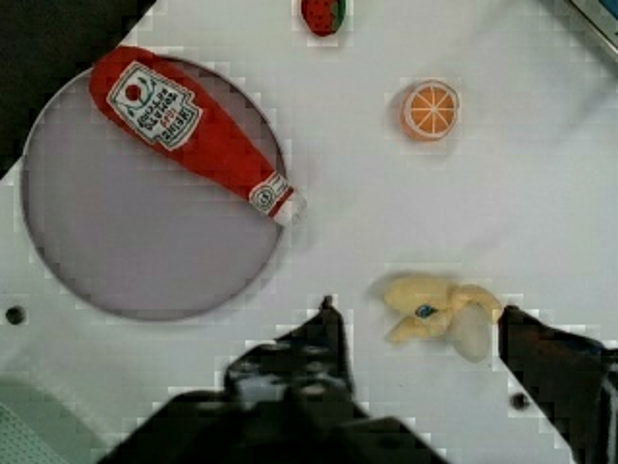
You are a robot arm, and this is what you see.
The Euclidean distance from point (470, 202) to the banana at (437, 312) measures 0.11 meters.
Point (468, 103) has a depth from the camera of 0.59 meters.
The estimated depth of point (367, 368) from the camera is 0.59 meters.
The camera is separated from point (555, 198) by 0.59 meters.
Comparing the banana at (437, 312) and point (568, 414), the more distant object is the banana at (437, 312).
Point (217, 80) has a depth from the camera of 0.57 meters.
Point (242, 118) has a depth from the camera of 0.57 meters.
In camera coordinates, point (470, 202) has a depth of 0.59 meters.
